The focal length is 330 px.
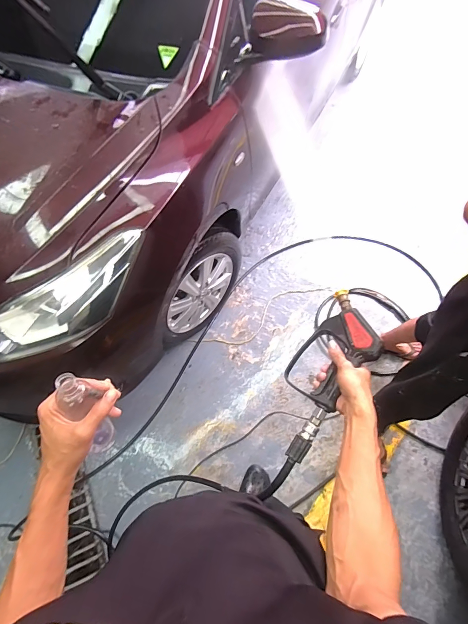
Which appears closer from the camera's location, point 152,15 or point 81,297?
point 81,297

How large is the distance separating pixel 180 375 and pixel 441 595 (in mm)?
1319

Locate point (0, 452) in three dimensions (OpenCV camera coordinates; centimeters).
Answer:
(-104.4, 62.7, 149.5)

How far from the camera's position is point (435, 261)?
6.033 feet

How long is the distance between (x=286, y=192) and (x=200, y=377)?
4.164 ft

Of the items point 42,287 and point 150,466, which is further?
point 150,466

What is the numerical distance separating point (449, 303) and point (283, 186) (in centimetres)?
152.0

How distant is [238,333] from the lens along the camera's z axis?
1744 mm

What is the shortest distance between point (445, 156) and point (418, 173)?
0.211 m

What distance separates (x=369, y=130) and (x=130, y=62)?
5.609 ft

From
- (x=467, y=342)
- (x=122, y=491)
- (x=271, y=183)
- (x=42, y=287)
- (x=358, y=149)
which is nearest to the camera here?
(x=467, y=342)

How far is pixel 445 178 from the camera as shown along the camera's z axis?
2068mm

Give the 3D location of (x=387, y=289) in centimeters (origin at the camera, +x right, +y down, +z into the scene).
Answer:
(81.7, -11.9, 178.1)

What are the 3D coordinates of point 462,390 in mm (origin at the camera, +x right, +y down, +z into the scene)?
(580, 200, 847)

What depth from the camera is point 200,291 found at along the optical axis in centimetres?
147.9

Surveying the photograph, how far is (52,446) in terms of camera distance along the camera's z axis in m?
0.423

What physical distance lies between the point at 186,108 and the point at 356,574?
114.3 cm

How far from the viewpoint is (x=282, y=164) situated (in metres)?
2.100

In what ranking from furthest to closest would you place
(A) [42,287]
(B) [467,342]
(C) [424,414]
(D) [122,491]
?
(D) [122,491] > (C) [424,414] > (A) [42,287] > (B) [467,342]

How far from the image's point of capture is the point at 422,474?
142.7cm

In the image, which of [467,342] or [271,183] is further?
[271,183]

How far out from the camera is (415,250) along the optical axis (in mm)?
1902

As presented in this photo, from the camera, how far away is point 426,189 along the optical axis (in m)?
2.088
